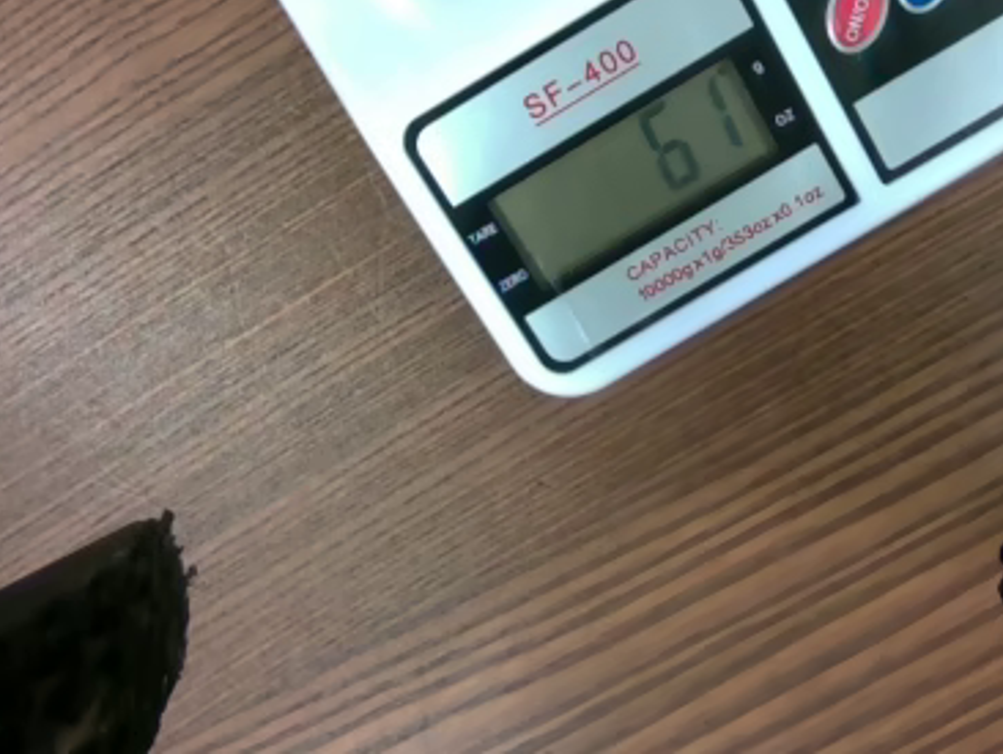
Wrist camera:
Question: What's the range from the camera to the scale located at <675, 67>? Use a full sentence.
Answer: The camera is separated from the scale located at <675, 67> by 6.3in.

Question: How long is the display located at <691, 138> from one end to the other? Use a full sentence.
Answer: The length of the display located at <691, 138> is about 2.0in.

Question: Distance from the display located at <691, 138> to the scale located at <675, 67>? Use a full sentence.
Answer: The distance from the scale located at <675, 67> to the display located at <691, 138> is 0.5in.

Question: Grasp planning: width of the display located at <691, 138>? Use a full sentence.
Answer: The width across the display located at <691, 138> works out to 0.7in.

Question: How far back from the lens is the display located at <691, 138>? Use a full sentence.
Answer: The camera sees the display located at <691, 138> at a depth of 6.4in.

